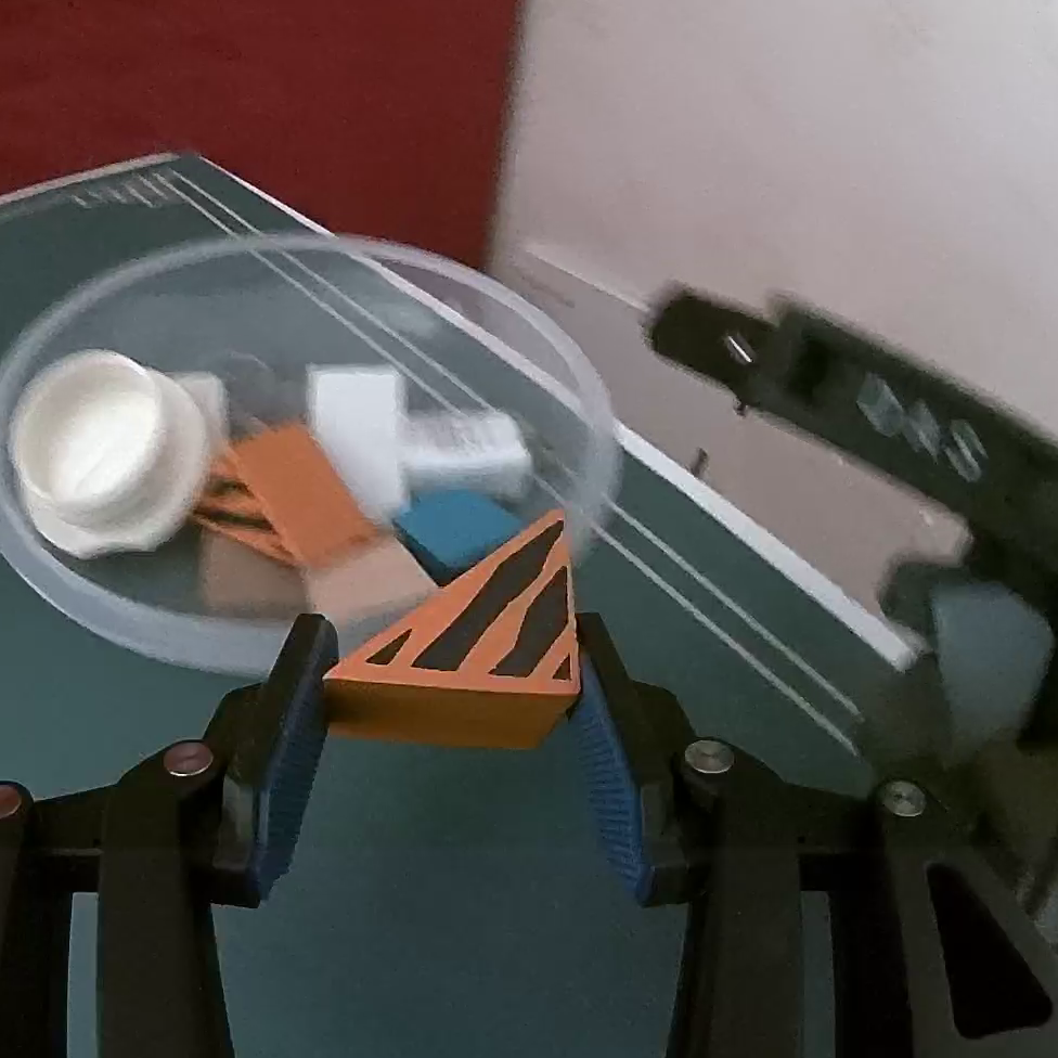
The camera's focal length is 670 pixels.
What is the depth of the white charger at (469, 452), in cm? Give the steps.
Actual size ≈ 5.0 cm
Edges: (401, 449), (532, 456)
Size in the image = √((532 − 401)² + (456 − 449)²) = 131 px
Depth = focal length × actual size ÷ size in the image = 670 × 5.0 ÷ 131 = 25.6 cm
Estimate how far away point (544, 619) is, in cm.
12.0
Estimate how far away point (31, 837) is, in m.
0.062
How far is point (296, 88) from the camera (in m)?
0.670
